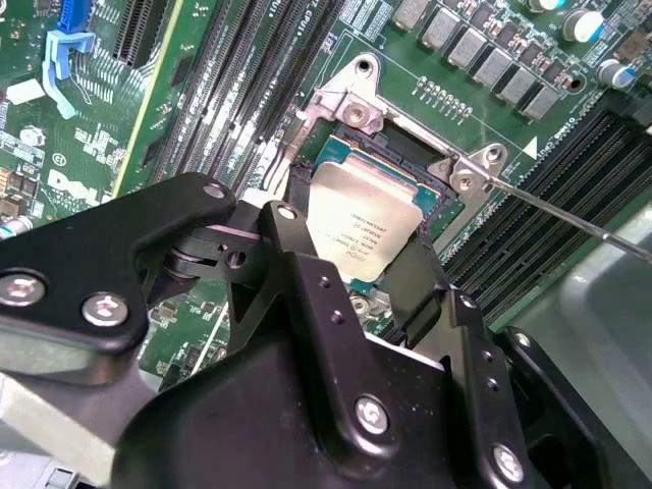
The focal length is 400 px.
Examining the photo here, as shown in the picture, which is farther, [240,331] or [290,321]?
[240,331]

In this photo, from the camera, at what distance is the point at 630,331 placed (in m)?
0.142

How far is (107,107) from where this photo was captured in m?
0.142

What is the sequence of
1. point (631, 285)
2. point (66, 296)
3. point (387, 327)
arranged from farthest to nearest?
1. point (387, 327)
2. point (631, 285)
3. point (66, 296)

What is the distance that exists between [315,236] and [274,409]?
0.092m

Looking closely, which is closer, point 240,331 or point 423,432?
point 423,432

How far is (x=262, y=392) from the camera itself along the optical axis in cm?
6.3

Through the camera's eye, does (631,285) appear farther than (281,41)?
Yes

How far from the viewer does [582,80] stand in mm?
130

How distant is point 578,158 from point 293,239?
4.40 inches

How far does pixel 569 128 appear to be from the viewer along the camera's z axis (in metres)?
0.139

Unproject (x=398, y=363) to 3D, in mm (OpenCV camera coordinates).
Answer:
(16, 26, 86)

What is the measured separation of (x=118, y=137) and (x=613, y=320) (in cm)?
19.6

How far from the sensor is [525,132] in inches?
5.51

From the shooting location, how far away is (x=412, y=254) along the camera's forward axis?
0.147m

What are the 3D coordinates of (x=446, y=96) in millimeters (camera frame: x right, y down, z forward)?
(41, -49, 134)

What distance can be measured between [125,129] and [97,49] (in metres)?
0.027

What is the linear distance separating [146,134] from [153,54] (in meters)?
0.031

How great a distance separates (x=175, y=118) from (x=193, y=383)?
0.349 feet

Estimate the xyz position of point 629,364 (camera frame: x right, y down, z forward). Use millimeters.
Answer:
(104, 42, 137)

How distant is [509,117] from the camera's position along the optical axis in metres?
0.137

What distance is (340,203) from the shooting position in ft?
0.472

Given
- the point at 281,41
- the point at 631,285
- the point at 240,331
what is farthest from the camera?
the point at 631,285
